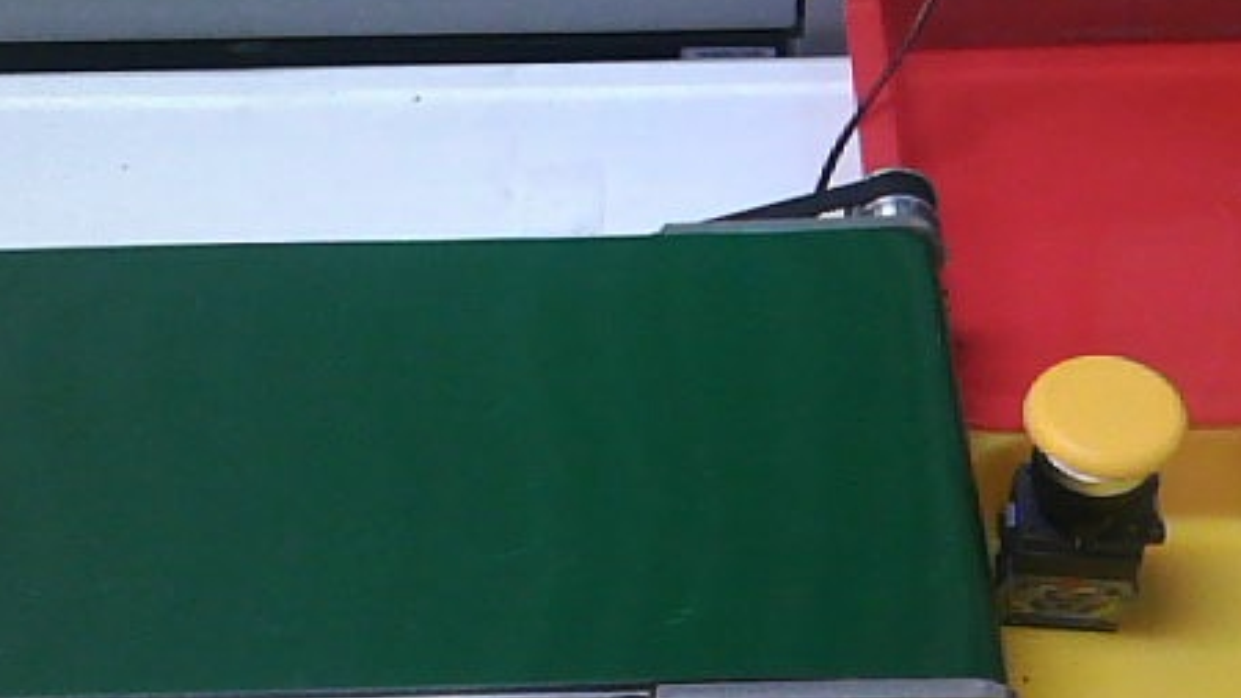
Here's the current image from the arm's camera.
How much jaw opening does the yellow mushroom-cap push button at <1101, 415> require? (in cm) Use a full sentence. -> Side to side, the width of the yellow mushroom-cap push button at <1101, 415> is about 3.7 centimeters.
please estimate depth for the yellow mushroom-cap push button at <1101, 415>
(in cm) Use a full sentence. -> The yellow mushroom-cap push button at <1101, 415> sits 32.6 centimeters from the camera.
